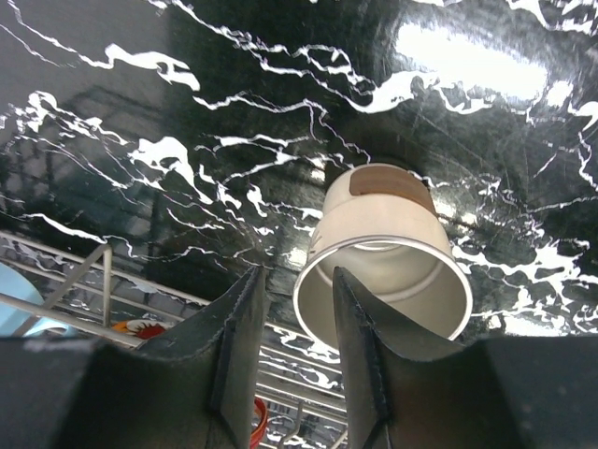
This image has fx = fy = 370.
What advance is still needed to bring the fingertips level with the rack at (86, 309) (cm)? Digits only.
7.5
How far should I advance the hand so its fingertips are level with the light blue mug at (15, 285) (cm)? Digits only.
4.8
How far left or right of the fingertips is the light blue mug at (15, 285) (cm)? Digits only. Positive means right.
-19.4
The rack at (86, 309): left or right of the hand?
left
